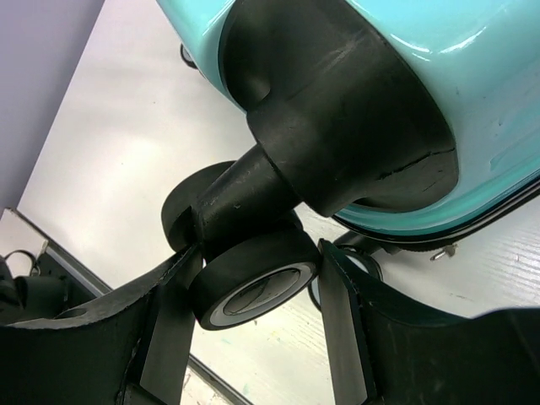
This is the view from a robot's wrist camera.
How far back from the lens is the spot at [183, 210], in mm? Just the number.
130
How far back from the lens is the spot at [343, 122], in mm? Just the number.
93
How far back from the lens is the spot at [227, 168], in mm? Just the number.
133
